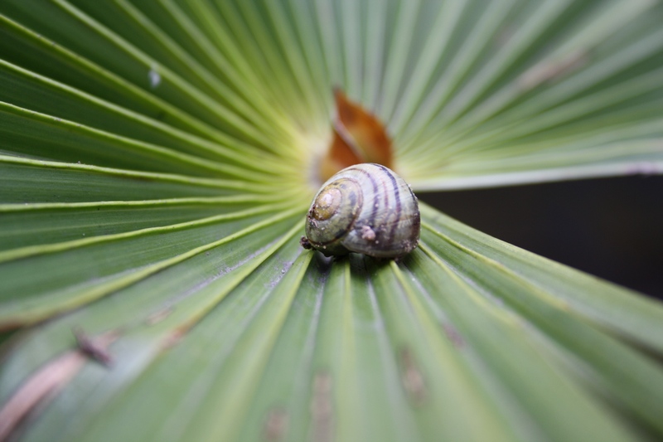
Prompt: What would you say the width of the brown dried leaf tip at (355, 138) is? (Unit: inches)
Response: 0.5 in

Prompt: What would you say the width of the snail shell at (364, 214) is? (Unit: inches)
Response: 0.7 in

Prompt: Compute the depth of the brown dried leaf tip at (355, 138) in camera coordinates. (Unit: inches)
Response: 4.4 in

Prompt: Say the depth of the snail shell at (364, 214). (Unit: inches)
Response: 3.3 in

